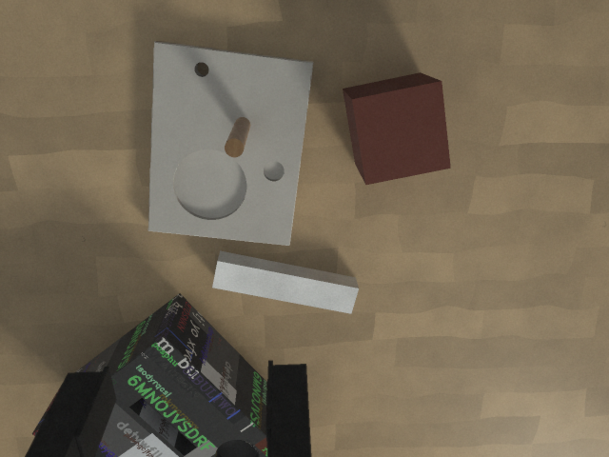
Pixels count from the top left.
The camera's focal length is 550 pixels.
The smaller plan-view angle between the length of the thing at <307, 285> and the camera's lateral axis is 13 deg.
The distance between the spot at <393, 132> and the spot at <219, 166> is 3.7 in.
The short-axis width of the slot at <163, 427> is 0.4 in.
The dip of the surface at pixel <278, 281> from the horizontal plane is 0 deg.
